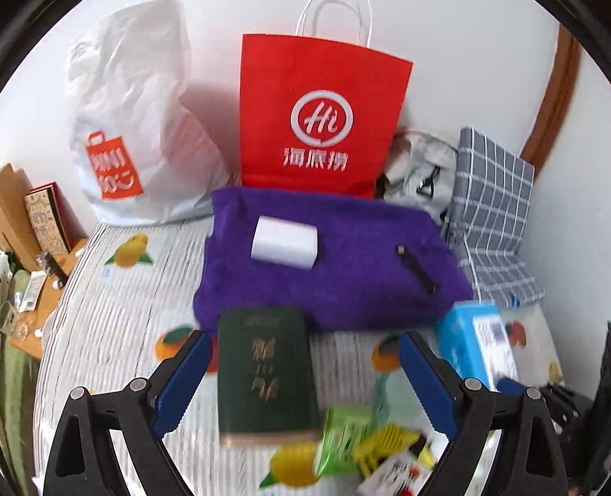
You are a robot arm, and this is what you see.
1. What's the distance to the snack packets near (374, 447) from the camera position? Answer in cm. Format: JSON
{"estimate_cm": 15}
2. If you measured straight from the spot at pixel (343, 398) to the spot at pixel (347, 380) with a ruler, what would you get? Answer in cm. Format: JSON
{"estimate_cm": 2}
3. Relative to the spot at pixel (347, 380), how far back does the spot at pixel (408, 130) sit? Answer in cm. Format: JSON
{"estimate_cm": 13}
4. whether the spot at pixel (180, 155) is farther from the viewer than the spot at pixel (343, 398)
Format: JSON
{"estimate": true}
5. what is distance between the snack packets near (374, 447) and the spot at pixel (316, 324)
Answer in cm. Format: JSON
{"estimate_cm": 14}
